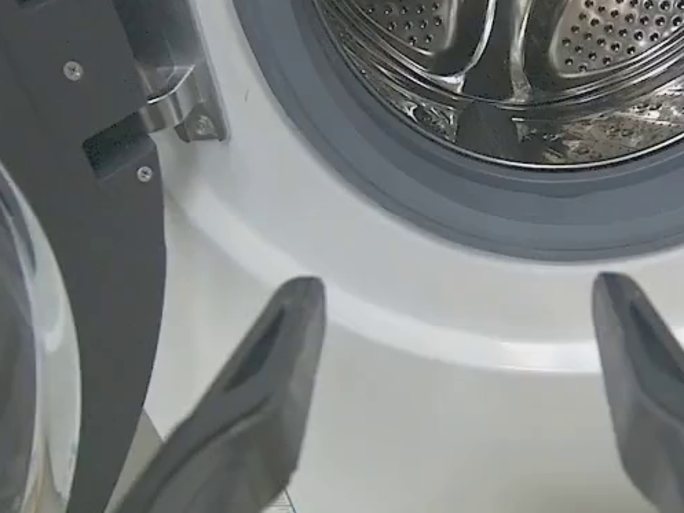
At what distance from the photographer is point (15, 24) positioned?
0.892 ft

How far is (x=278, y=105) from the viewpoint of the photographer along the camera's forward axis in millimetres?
370

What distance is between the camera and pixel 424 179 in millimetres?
399

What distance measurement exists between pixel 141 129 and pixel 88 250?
6.1 cm

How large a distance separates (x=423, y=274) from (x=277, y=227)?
0.304 ft

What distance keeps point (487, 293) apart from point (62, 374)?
0.856 feet

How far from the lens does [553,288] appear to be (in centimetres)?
41.1

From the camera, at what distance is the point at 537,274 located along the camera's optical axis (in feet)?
1.336

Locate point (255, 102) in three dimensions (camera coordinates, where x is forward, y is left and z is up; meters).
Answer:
(0.371, 0.045, 0.081)

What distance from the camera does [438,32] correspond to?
0.695 m

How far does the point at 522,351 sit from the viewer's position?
0.438 m

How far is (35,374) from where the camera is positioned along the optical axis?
0.773ft

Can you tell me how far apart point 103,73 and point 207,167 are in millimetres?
100

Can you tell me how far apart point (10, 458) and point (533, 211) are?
0.953 ft

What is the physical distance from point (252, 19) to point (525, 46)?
40.0cm

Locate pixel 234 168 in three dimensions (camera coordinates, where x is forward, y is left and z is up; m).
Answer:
(0.398, 0.059, 0.050)

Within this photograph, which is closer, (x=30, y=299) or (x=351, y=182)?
(x=30, y=299)

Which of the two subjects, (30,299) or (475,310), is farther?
(475,310)

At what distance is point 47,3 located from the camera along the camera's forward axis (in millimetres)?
279

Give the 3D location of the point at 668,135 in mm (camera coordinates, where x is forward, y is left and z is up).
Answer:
(425, -219, 83)
